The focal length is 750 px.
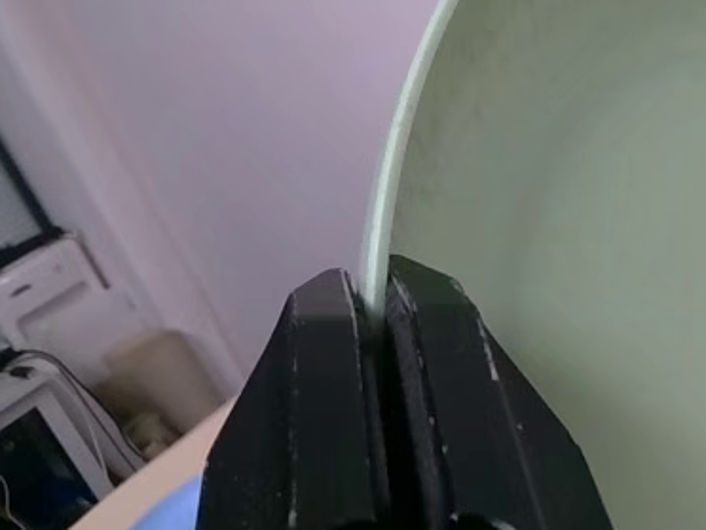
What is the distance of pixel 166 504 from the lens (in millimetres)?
623

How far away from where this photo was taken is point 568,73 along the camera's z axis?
0.127 meters

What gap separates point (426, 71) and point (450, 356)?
4.3cm

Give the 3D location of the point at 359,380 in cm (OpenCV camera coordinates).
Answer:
(0.1, 1.1, 7.1)

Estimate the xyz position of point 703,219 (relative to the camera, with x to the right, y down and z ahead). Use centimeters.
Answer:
(6.2, -0.8, 13.7)

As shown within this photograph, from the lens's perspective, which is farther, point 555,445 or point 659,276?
point 659,276

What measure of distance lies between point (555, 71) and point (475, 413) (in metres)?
0.077

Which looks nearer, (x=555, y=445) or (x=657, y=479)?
(x=555, y=445)

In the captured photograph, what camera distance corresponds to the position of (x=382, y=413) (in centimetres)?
7.7

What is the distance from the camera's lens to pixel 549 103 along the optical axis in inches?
4.92

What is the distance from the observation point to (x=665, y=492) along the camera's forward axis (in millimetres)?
124

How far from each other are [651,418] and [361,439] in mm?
76

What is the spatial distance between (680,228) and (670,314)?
0.016 metres

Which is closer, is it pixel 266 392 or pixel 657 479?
pixel 266 392

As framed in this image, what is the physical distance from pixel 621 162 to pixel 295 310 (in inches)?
3.02

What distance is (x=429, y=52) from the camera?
0.328 feet

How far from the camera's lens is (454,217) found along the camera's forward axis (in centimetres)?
11.3

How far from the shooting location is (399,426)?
7.3cm

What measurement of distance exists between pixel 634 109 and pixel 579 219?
25mm

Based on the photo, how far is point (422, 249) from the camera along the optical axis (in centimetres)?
11.0

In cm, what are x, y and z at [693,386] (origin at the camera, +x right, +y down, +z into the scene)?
(5.6, 2.0, 12.9)
